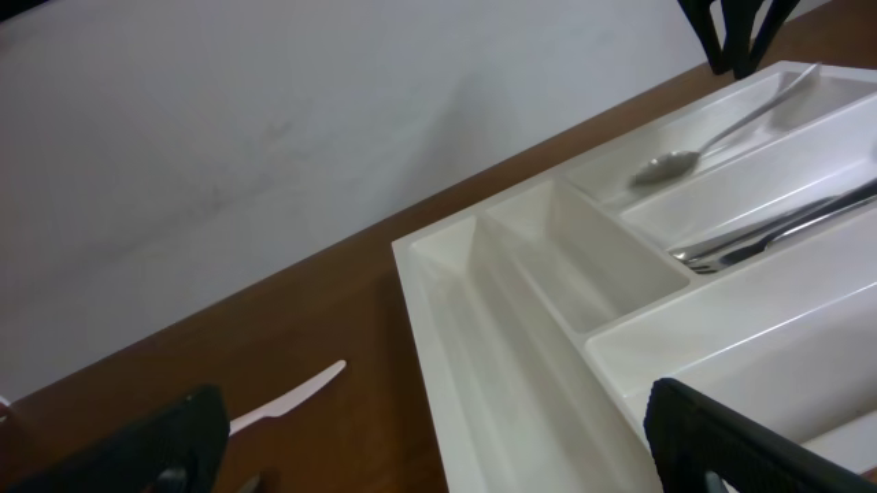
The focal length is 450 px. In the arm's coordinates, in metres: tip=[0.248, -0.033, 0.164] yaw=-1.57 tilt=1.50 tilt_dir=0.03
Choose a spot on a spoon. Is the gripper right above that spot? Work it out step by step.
Spoon: pixel (672, 165)
Where the gripper would land: below the image
Offset right in the image ≈ 0.188 m
Offset up in the image ≈ 0.359 m
Image right, in the arm's axes = (cos(yaw), sin(yaw)) = (cos(-1.57), sin(-1.57)) = (0.001, -1.000)
Image up, in the arm's axes = (-sin(yaw), cos(yaw)) = (1.000, 0.001)
Move = offset right * image right + offset up * image up = 0.188 * (0.001, -1.000) + 0.359 * (1.000, 0.001) = (0.359, -0.188) m
Target = tip + move = (0.248, -0.033) + (0.359, -0.188) = (0.607, -0.221) m
Length of the move = sqrt(0.359^2 + (-0.188)^2) = 0.405 m
Lined up (within 0.02 m)? 0.405 >= 0.02, so no
